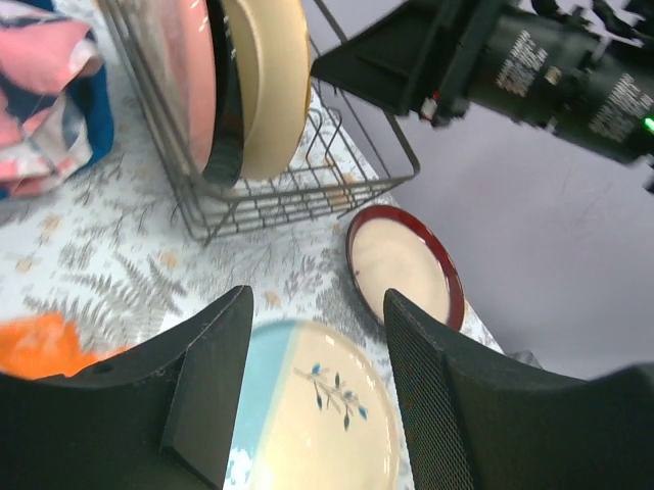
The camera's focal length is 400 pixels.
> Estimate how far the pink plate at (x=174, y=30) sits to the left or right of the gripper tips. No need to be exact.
Left: 4 inches.
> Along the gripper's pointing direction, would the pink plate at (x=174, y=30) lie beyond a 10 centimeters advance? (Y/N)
Y.
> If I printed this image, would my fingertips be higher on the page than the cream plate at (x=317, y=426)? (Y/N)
Y.
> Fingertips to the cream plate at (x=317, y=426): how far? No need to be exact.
~10 inches.
